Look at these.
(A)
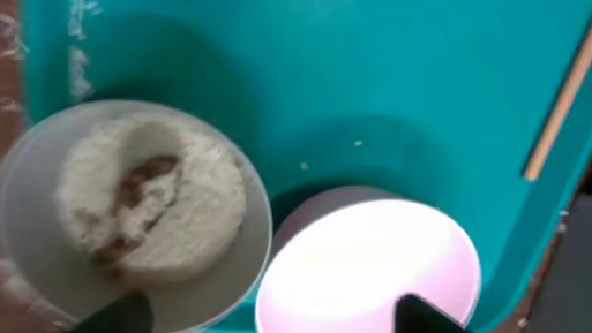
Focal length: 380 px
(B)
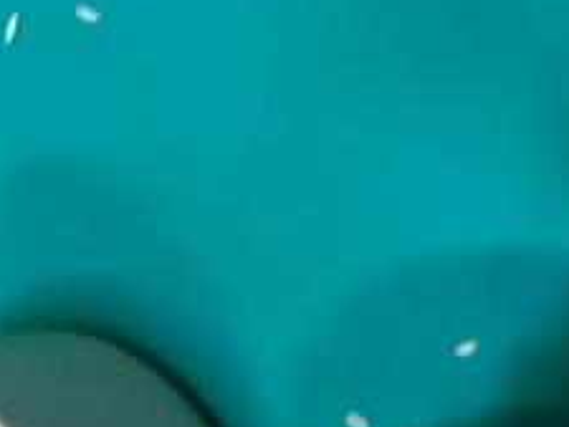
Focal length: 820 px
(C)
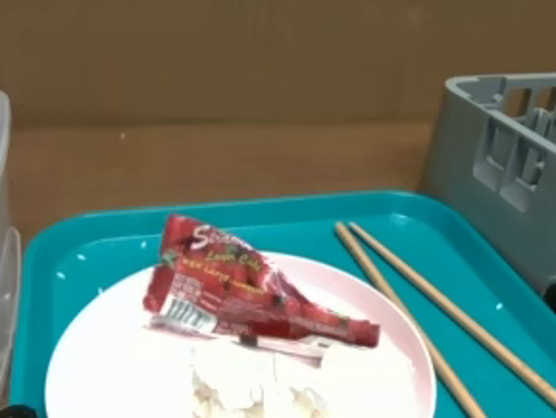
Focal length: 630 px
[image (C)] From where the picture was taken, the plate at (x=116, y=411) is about 11.4 inches away.
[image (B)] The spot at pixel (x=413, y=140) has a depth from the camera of 5.9 inches.
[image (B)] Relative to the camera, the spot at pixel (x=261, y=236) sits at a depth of 7.0 inches.
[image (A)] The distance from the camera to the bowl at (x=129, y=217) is 7.1 inches.
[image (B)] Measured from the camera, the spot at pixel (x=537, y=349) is 5.7 inches away.
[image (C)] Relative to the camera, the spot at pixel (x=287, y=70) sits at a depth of 24.2 inches.
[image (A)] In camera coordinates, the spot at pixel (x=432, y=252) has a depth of 8.6 inches.
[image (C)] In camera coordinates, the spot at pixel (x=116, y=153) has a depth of 22.0 inches.
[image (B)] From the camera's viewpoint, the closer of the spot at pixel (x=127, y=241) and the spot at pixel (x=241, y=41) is the spot at pixel (x=241, y=41).
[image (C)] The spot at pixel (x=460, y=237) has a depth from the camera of 17.7 inches.
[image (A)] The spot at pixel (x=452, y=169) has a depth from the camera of 9.1 inches.
